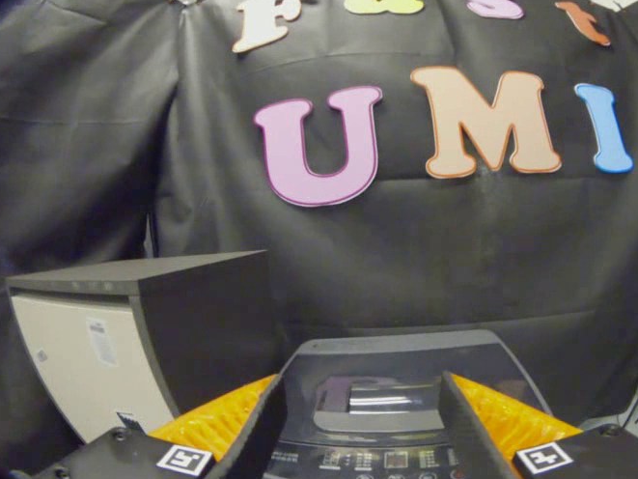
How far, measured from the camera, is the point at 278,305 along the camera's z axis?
2.319 feet

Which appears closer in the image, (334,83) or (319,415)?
(319,415)

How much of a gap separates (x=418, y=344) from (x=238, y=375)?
0.939ft

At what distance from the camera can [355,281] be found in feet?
2.168

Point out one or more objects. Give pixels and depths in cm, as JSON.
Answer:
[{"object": "grey top-loading washing machine", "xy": [387, 348], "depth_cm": 46.5}, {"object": "lid", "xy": [378, 406], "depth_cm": 31.9}, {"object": "box-shaped appliance", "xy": [132, 330], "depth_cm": 22.7}]

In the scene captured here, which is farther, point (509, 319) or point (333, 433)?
point (509, 319)

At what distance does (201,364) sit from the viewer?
0.927ft

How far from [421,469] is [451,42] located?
3.022 feet

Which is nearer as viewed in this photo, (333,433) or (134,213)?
(333,433)

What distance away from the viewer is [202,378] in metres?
0.276

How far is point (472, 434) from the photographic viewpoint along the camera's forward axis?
8.0 centimetres

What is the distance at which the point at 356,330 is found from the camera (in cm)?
66.4

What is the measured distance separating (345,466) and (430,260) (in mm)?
495

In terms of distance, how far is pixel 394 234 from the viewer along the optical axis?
63.8 cm

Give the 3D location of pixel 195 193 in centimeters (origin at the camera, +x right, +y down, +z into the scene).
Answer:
(-30.2, -12.8, 72.1)

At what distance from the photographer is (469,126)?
58.0 cm

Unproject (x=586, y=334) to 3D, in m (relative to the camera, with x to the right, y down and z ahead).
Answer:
(0.639, 0.262, 0.530)

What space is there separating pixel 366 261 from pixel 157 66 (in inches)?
33.35
